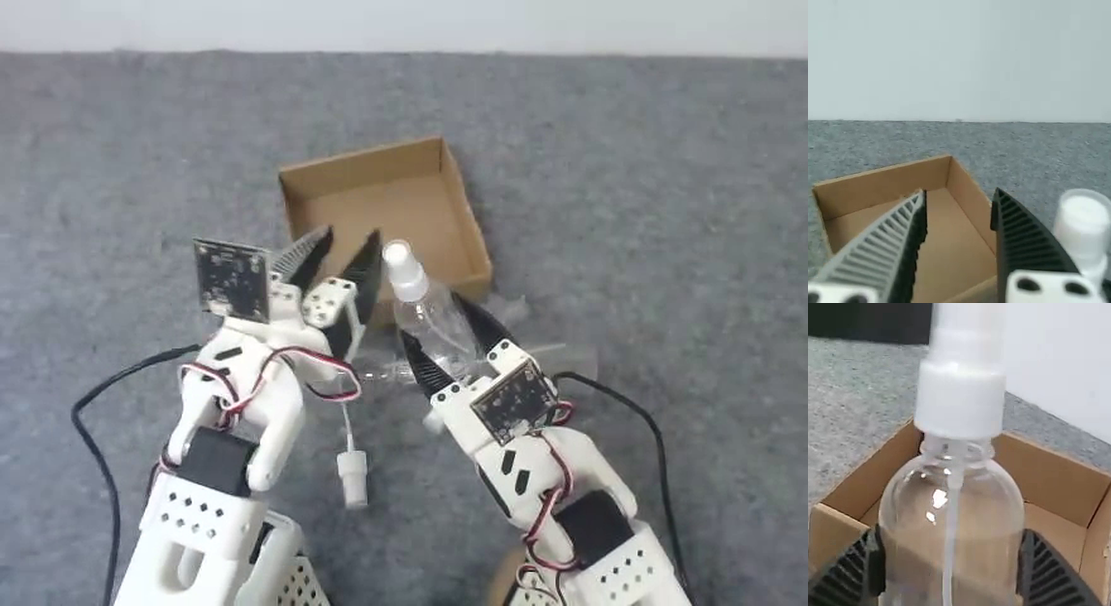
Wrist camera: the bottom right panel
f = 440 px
distance from camera to the spot at (976,604) (cm)? Just the number.
Answer:
11.9
For the cardboard box located at (1057,467) and the spray bottle located at (950,509), whose distance to the camera is larger?
Answer:
cardboard box
What's the depth to the spot at (984,496) (cm)? Just the number.
Answer:
11.4
camera distance: the spot at (1066,402) less than the spot at (1048,603)?
Answer:
nope
Work out how far the spot at (978,414) is from the camera's viewpoint. Measure in cm. Just the number.
Answer:
10.3
what depth is the spot at (979,517) at
Measure in cm. Just the number.
Answer:
11.3
How much distance separates the camera from the spot at (889,520) (cm)? Just the number.
Answer:
12.1
Estimate, in the real 3D scene, the distance from the cardboard box located at (1057,467) to the spray bottle located at (950,509). Measure in cm. Just the number.
Answer:
25.0
